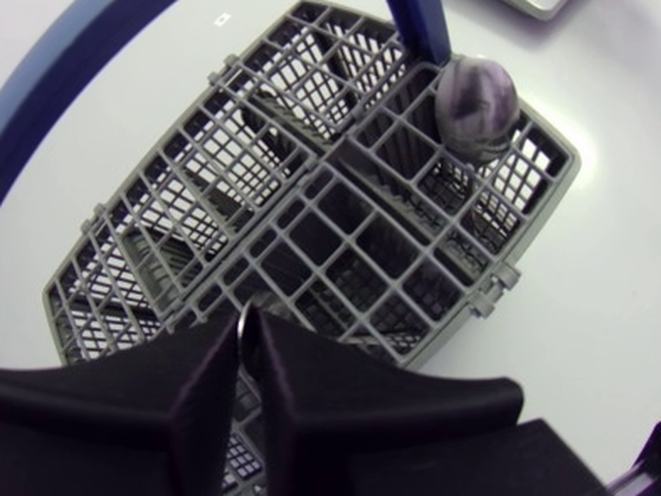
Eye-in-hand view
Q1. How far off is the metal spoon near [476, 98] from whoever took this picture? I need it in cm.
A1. 11.0 centimetres

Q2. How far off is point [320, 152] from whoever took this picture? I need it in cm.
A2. 14.0 centimetres

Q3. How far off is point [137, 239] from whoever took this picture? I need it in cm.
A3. 15.9 centimetres

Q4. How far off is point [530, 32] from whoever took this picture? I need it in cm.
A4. 24.7 centimetres

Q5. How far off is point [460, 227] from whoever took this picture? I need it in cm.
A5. 11.6 centimetres

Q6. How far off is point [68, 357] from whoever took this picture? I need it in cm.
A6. 15.0 centimetres

